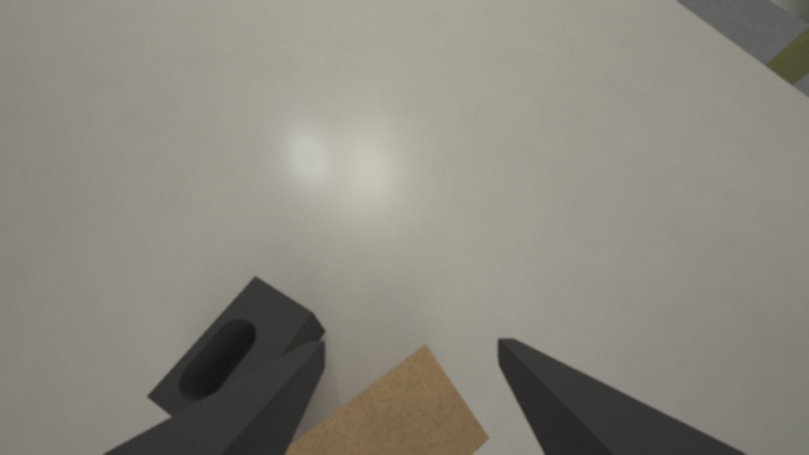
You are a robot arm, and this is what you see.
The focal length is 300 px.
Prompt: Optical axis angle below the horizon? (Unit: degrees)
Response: 59 deg

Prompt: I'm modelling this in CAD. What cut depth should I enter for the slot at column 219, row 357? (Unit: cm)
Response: 4.6 cm

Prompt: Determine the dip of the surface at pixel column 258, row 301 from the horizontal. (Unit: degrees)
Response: 0 deg

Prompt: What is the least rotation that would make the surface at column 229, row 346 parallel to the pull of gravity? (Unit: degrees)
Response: 0 deg

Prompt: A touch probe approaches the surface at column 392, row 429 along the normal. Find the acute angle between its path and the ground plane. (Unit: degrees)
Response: 90 deg

